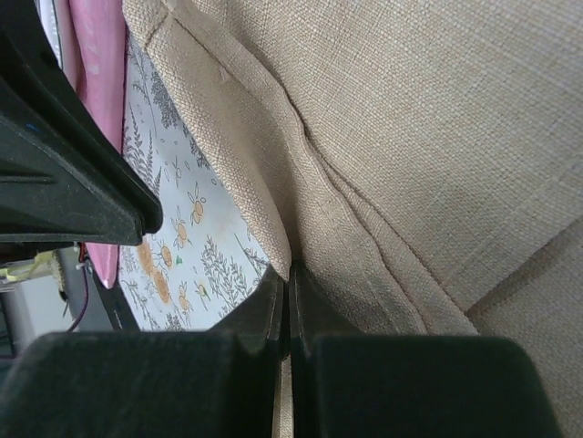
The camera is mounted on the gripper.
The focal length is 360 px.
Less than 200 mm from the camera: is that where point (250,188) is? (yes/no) yes
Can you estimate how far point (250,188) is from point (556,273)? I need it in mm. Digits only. 91
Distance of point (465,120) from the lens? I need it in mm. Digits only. 93
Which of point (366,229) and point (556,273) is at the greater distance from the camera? point (366,229)
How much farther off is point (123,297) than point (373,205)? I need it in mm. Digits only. 302
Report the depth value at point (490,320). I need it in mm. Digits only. 98
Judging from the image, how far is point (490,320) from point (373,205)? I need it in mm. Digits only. 48
